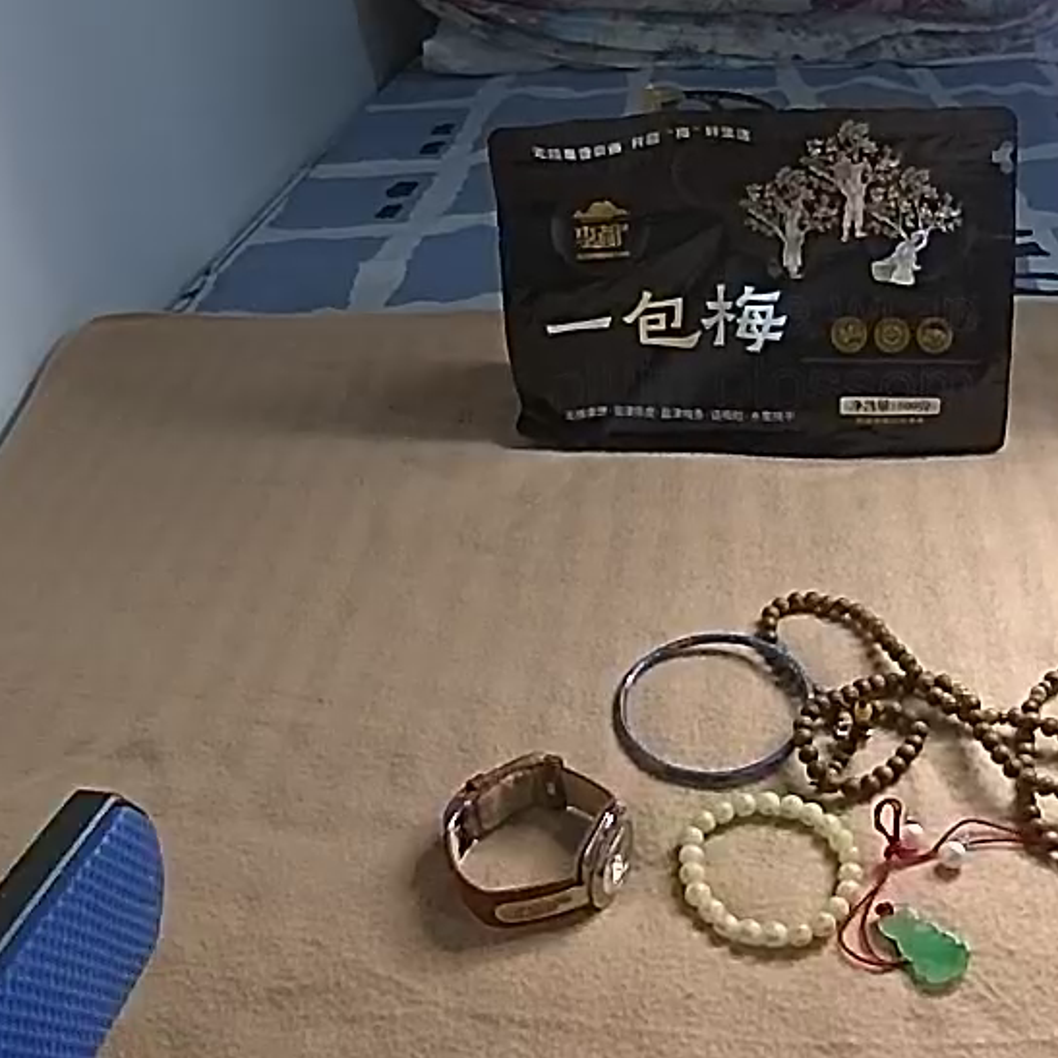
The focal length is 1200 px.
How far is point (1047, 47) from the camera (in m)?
1.251
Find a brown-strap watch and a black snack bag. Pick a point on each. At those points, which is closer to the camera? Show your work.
Brown-strap watch: at (534, 784), depth: about 38.3 cm
Black snack bag: at (716, 277), depth: about 54.1 cm
Depths: 38.3 < 54.1
Answer: brown-strap watch
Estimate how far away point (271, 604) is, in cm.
47.8
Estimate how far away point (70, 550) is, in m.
0.510
